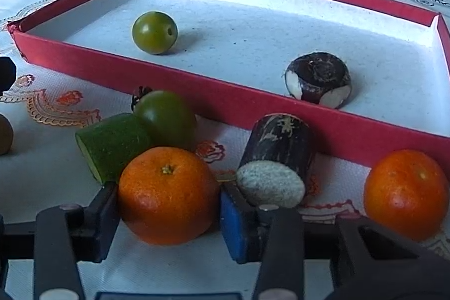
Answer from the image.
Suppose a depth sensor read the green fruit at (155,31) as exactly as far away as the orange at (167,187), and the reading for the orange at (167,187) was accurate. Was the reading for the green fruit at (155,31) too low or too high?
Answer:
too low
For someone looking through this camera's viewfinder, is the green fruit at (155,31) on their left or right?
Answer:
left
